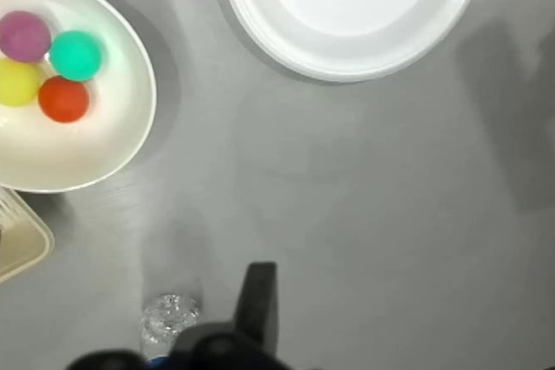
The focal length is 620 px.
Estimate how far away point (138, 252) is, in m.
0.63
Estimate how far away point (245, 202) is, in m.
0.62
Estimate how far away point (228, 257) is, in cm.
65.5
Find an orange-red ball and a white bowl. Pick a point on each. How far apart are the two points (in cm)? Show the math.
Orange-red ball: pixel (62, 94), depth ≈ 49.6 cm
White bowl: pixel (36, 155), depth ≈ 52.4 cm
Gap in the image plane ≈ 5.7 cm
Depth gap = 52.4 - 49.6 = 2.8 cm
Total distance = √(gap in the image plane² + depth gap²) = √(5.7² + 2.8²) = 6.4 cm
